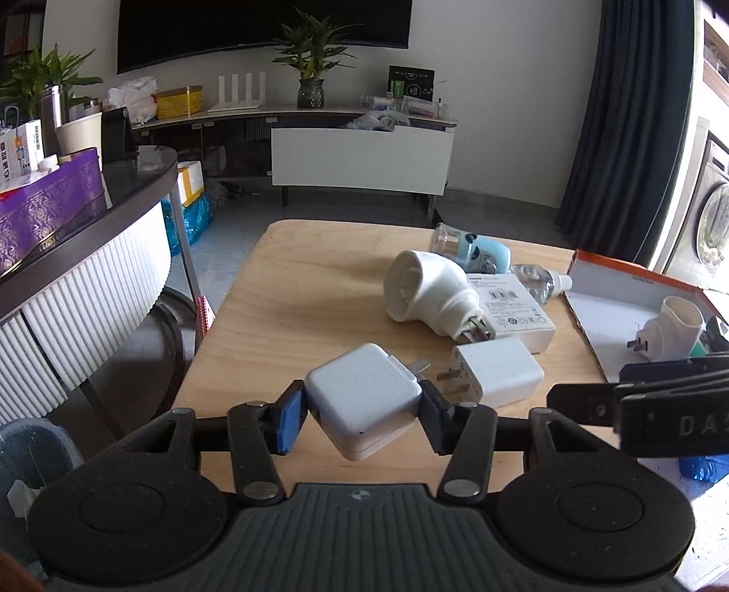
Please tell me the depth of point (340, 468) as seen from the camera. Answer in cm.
15.9 cm

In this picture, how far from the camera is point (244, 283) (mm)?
280 mm

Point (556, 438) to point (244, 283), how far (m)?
0.260 m

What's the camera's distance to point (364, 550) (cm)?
4.5 cm

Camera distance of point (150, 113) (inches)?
40.0 in

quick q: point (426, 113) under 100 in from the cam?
yes

